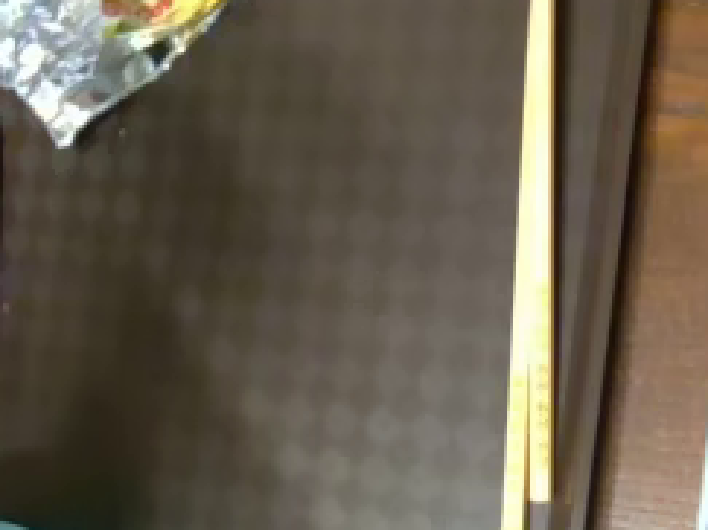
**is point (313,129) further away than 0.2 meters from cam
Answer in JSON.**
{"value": true}

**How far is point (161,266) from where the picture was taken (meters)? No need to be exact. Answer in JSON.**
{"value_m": 0.39}

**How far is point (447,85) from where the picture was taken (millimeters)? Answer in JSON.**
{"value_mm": 344}

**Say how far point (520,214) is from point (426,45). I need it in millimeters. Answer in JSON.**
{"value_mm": 75}

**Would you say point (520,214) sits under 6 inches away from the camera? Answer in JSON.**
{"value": false}

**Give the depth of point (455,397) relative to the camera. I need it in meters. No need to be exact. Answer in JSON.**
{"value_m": 0.33}

